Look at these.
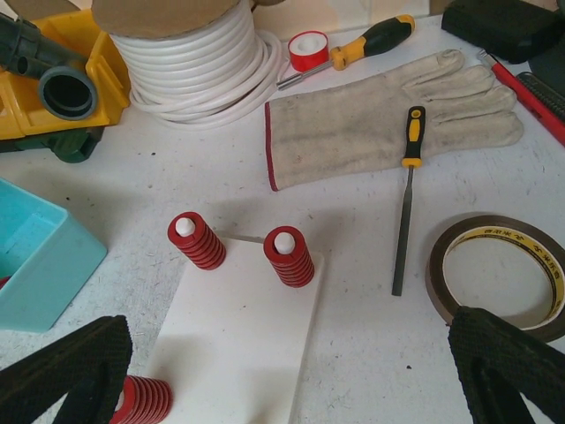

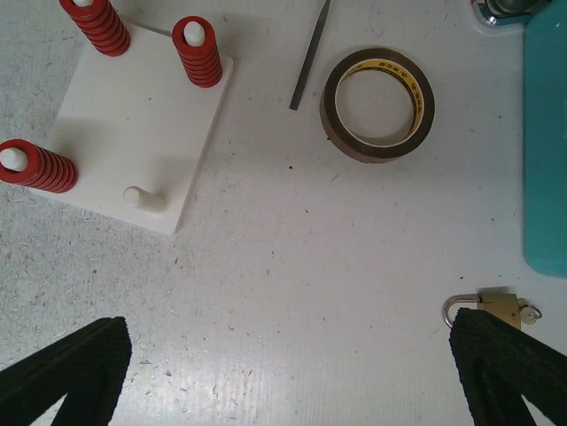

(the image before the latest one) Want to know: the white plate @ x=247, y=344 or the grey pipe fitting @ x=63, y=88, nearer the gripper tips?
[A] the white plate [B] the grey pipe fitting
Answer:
A
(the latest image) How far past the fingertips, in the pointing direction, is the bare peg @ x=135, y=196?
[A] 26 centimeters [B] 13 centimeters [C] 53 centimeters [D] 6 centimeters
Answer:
B
